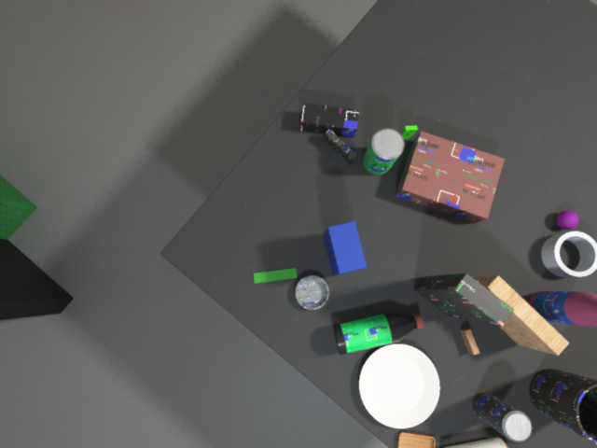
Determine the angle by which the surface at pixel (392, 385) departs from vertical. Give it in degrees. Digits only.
90
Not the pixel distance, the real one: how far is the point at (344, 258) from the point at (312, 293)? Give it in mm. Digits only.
174
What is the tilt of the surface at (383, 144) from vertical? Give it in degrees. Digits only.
90
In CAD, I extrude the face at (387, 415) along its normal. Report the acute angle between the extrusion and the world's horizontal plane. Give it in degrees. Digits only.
56
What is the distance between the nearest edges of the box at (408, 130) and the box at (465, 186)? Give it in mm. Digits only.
8
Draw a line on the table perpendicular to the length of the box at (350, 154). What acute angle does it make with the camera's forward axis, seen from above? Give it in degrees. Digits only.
45
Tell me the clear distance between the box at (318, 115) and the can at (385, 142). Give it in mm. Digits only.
45
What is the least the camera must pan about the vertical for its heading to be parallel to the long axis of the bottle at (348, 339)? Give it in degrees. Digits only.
79
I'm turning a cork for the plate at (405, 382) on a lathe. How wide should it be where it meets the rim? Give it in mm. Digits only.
162
